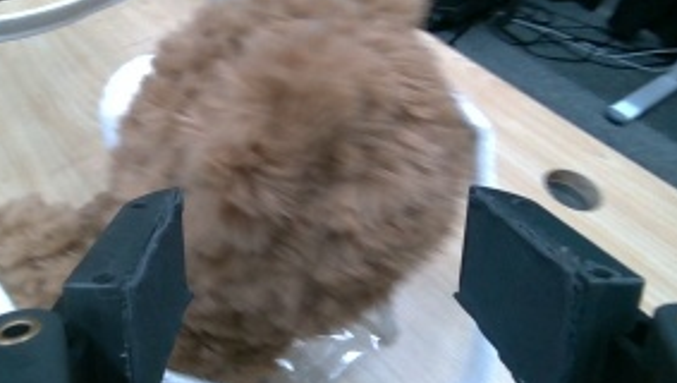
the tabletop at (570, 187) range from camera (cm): 48
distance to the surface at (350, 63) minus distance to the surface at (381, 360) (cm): -19
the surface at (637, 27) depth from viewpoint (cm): 204
